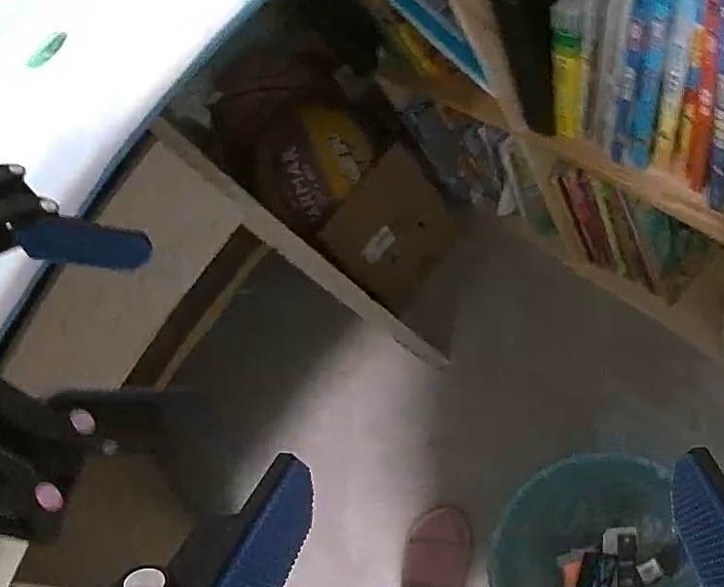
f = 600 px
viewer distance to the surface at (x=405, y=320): 105.9 cm.
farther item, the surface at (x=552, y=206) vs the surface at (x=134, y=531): The surface at (x=134, y=531).
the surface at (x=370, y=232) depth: 90.7 cm.
